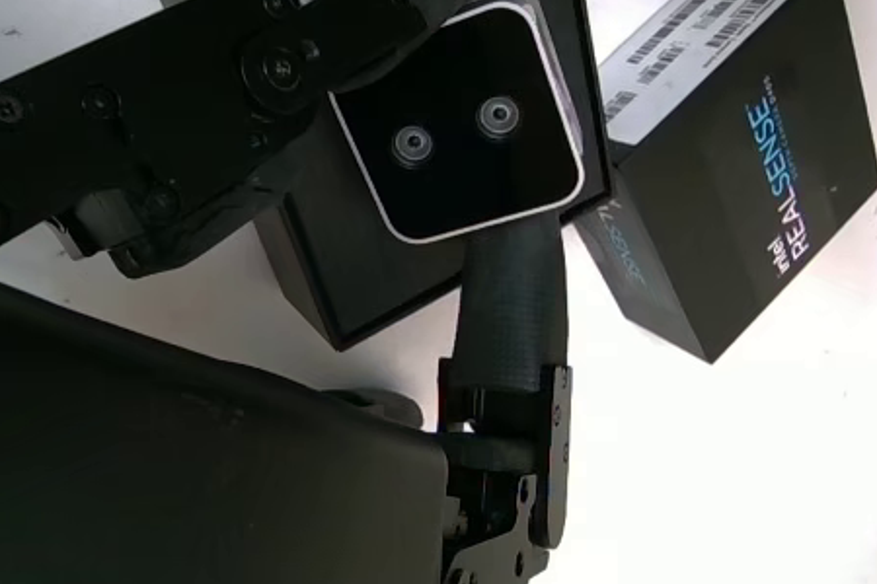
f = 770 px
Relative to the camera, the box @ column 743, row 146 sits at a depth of 22.3 centimeters.
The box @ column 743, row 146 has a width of 10.4 centimeters.
